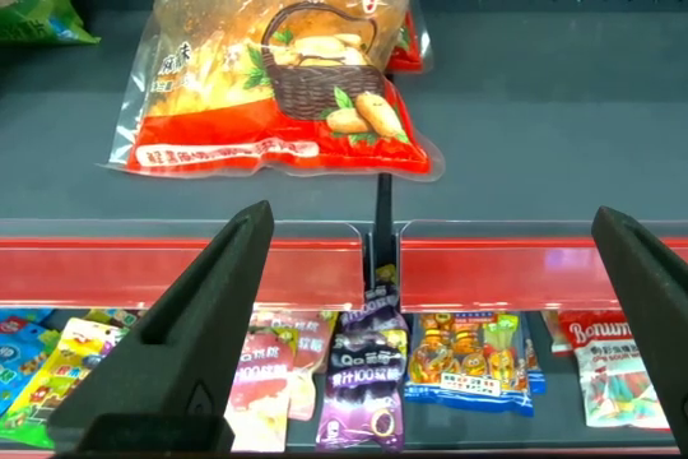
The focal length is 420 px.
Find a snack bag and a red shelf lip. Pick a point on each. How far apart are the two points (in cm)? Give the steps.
Snack bag: at (469, 358), depth ~ 56.1 cm
Red shelf lip: at (463, 273), depth ~ 21.6 cm
Gap in the image plane ~ 15.7 cm
Depth gap = 56.1 - 21.6 = 34.5 cm
Total distance = sqrt(gap in the image plane**2 + depth gap**2) = sqrt(15.7**2 + 34.5**2) = 37.9 cm
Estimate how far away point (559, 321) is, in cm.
60.2
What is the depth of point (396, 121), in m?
0.237
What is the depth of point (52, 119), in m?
0.292
